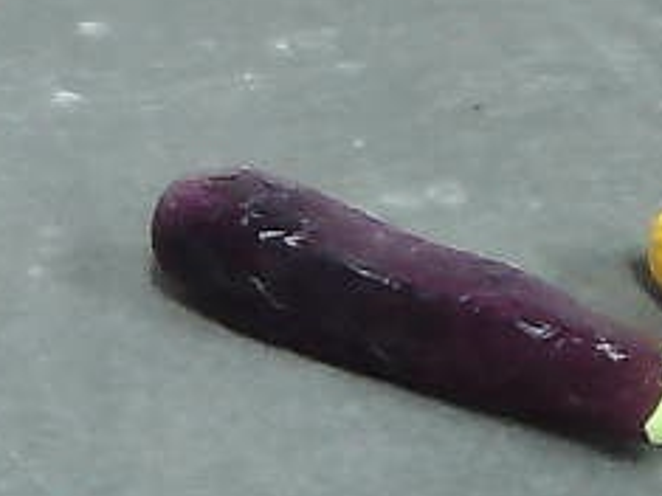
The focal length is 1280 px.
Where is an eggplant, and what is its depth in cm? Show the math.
Location: (415, 305)
Edge pixels: (436, 399), (490, 260)
Size in pixels = sqrt((490 - 436)^2 + (399 - 260)^2) = 149 px
Physical size: about 3.9 cm
Depth = focal length * physical size / size in pixels = 1280 * 3.9 / 149 = 33.5 cm
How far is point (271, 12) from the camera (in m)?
0.57
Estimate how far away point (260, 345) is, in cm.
35.7
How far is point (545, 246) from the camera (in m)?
0.41
